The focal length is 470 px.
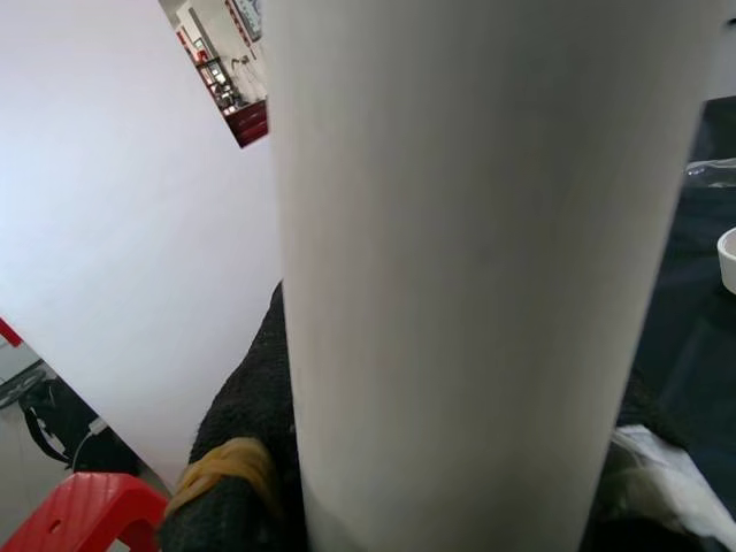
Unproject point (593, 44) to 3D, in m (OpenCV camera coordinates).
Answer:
(0.021, -0.021, 0.043)

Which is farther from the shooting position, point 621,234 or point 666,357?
point 666,357

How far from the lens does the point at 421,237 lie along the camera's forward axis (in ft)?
0.165

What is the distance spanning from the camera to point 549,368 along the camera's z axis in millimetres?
56

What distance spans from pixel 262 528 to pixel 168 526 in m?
0.012

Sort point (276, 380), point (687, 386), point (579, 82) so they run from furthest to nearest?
point (687, 386) > point (276, 380) > point (579, 82)

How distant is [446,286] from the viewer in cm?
5.2

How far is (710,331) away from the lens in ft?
1.172

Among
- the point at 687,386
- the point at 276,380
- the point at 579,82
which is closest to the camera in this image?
the point at 579,82

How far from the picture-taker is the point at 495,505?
62mm

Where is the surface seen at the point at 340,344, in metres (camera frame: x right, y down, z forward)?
(-0.004, 0.009, 0.059)

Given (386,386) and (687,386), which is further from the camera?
(687,386)

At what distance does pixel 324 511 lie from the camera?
0.209ft

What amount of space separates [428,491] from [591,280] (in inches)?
1.35

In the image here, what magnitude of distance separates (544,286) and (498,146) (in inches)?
0.65

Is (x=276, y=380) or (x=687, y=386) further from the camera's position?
(x=687, y=386)

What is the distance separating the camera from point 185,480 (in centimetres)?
6.4

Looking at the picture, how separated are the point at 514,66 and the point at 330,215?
0.025 m

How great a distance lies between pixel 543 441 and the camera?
6.0cm

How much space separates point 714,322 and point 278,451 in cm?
41.0

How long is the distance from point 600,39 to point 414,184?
0.022 metres

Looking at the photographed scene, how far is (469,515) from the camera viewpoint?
2.46 inches

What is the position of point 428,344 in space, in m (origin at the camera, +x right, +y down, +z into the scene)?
(0.007, 0.009, 0.055)
